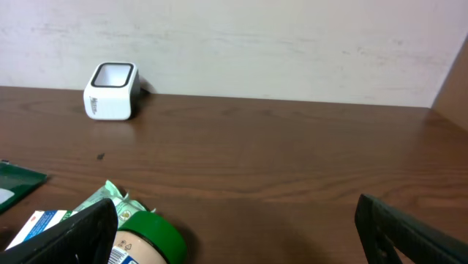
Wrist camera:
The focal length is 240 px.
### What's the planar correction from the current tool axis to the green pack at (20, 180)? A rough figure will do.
left: 29 centimetres; down: 12 centimetres

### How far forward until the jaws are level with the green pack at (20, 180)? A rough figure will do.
19 centimetres

